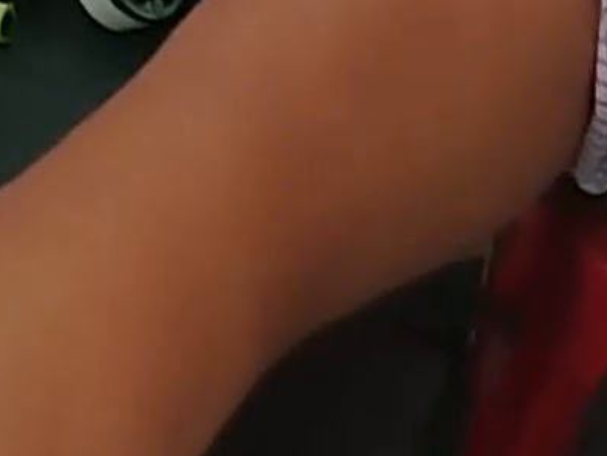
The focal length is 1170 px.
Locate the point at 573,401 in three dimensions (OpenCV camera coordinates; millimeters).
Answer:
(206, 132, 889)

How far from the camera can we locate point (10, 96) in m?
0.44

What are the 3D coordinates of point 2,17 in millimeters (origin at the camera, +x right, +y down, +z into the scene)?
(-111, -77, 437)

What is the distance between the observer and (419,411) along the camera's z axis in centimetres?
32.5

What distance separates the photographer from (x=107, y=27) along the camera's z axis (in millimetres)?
440

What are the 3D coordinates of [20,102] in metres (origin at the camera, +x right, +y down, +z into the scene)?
(-0.106, -0.046, 0.441)

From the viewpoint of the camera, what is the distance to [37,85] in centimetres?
44.4

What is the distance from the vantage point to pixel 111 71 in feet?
1.50

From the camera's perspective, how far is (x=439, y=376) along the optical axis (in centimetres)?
33.4

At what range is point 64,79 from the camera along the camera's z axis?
45.1 cm

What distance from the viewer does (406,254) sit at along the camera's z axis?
0.847 ft

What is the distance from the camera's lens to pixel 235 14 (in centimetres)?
25.2
